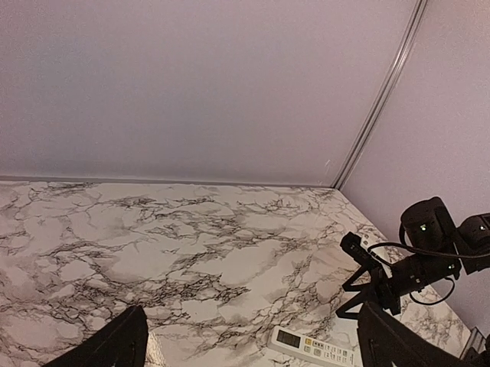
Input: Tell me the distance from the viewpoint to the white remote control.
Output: 33.8 cm.
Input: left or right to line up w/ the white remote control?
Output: Right.
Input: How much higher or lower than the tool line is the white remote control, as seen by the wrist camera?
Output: Down by 26.4 cm.
